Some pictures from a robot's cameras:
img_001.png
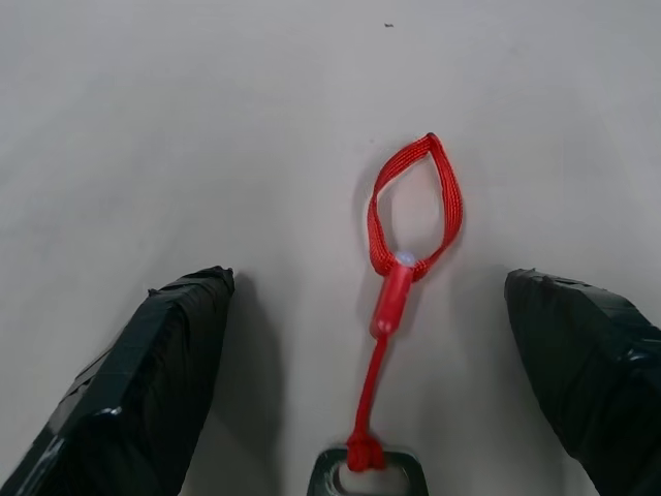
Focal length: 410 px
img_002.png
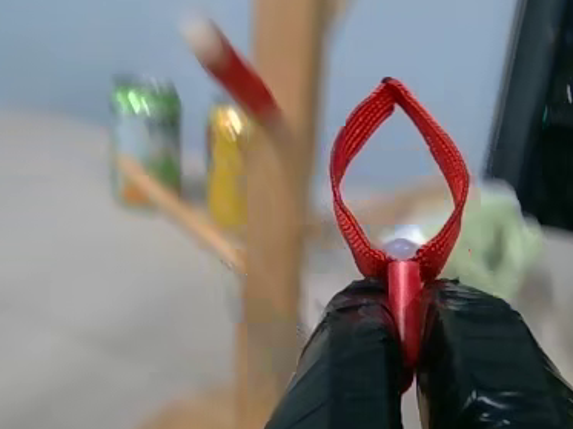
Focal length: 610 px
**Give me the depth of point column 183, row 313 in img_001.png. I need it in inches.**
2.8 in

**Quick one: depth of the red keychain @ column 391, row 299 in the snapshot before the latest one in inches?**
3.6 in

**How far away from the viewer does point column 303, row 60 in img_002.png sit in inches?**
7.1 in

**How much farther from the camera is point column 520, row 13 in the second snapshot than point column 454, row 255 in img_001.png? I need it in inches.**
26.3 in

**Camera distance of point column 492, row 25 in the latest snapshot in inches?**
31.0 in

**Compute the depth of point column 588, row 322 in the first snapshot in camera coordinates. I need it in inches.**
2.7 in

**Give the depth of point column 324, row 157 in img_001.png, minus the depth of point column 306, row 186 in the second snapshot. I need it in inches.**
-2.7 in

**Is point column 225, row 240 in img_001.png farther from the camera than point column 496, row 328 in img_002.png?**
yes

